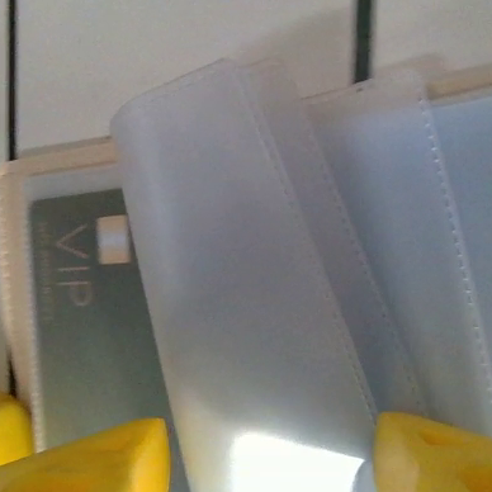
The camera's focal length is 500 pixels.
The gripper tips — how far from the translucent sleeve leaf at (x=235, y=279)?
about 3.1 centimetres
